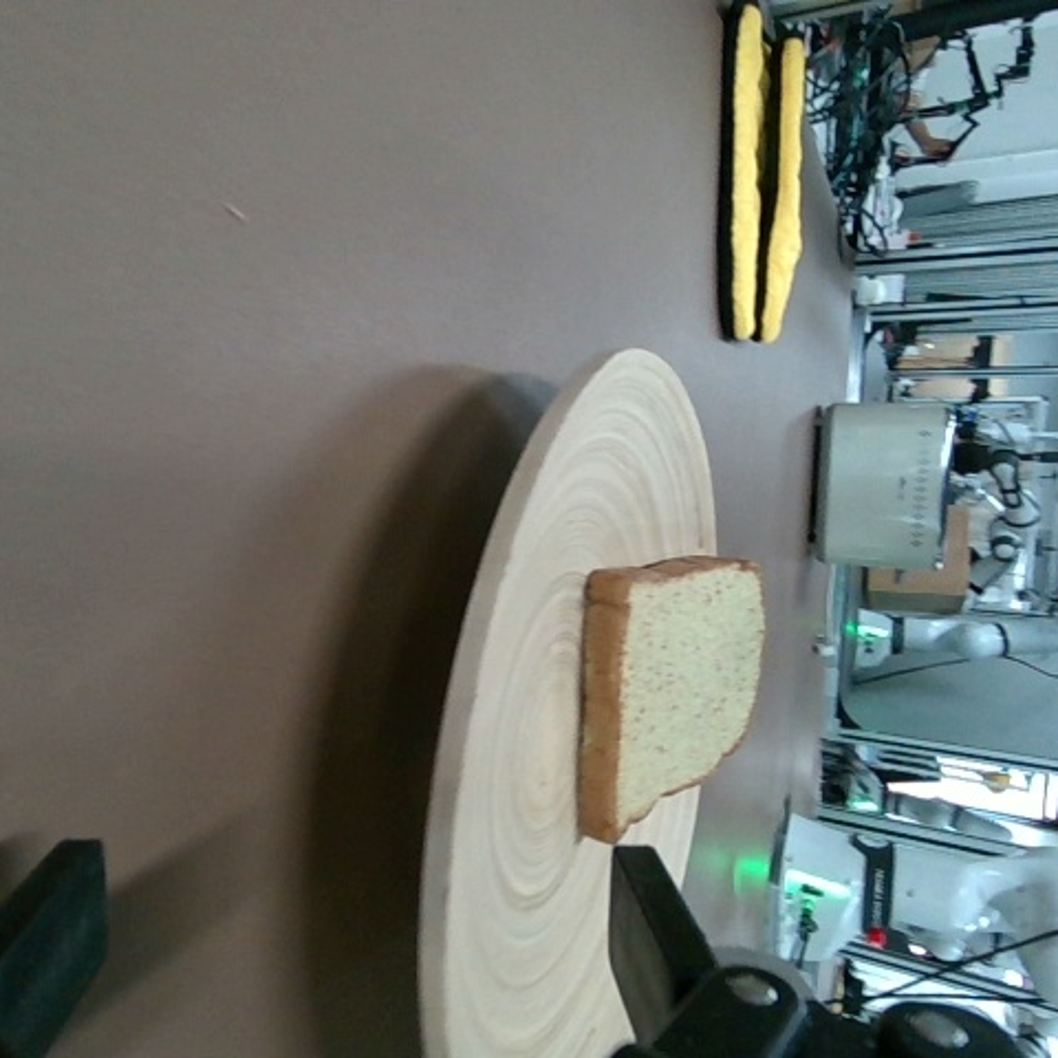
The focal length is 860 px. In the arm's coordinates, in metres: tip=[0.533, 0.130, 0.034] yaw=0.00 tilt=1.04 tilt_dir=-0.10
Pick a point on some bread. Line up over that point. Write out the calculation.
Bread: pixel (675, 629)
Where the gripper would land: (206, 812)
Gap right in the picture ≈ 0.246 m
Gap up in the picture ≈ -0.018 m, after correcting for the viewing angle (in raw pixels, the point is above the landing spot)
Picture right, in the arm's axes = (cos(yaw), sin(yaw)) = (cos(0.00), sin(0.00)) = (1.000, 0.000)
Picture up, in the arm's axes = (-sin(yaw), cos(yaw)) = (0.000, 1.000)
Move = gap right × picture right + gap up × picture up = 0.246 × (1.000, 0.000) + (-0.018) × (0.000, 1.000) = (0.246, -0.018) m
Target = tip + move = (0.533, 0.130) + (0.246, -0.018) = (0.779, 0.112) m
Length of the move = √(0.246² + (-0.018)²) = 0.247 m
Lined up to begin with (within 0.02 m)? 0.247 ≥ 0.02, so no
